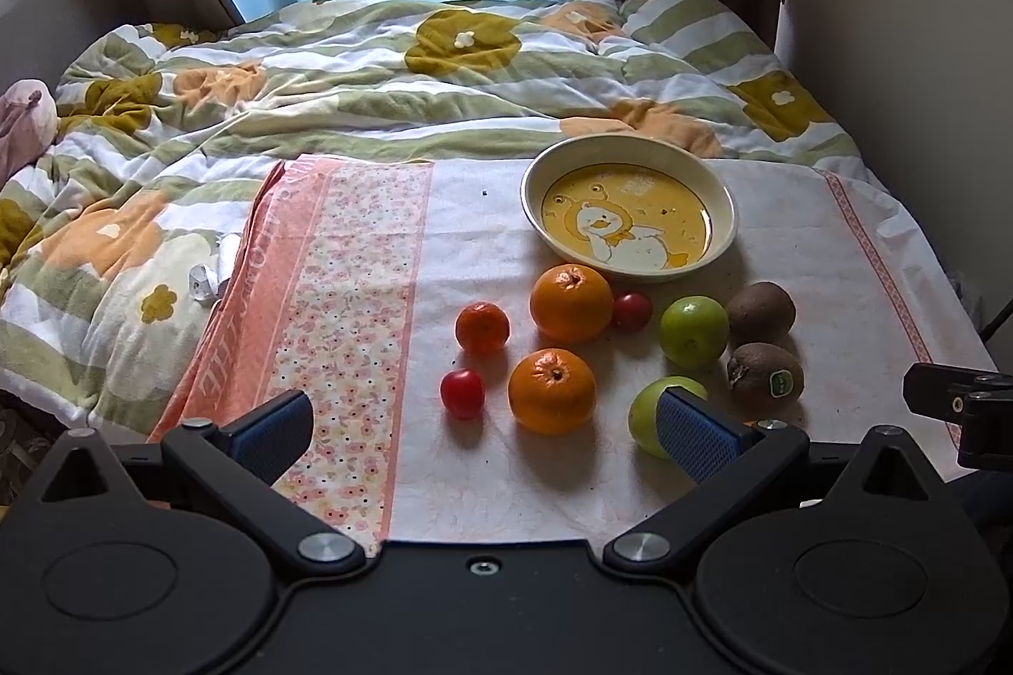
What's the actual width across the bigger orange located at (550, 384)?
Answer:
Around 56 mm
Work out how far the bigger orange located at (550, 384) is from the flowered quilt located at (72, 304).
Answer:
Around 767 mm
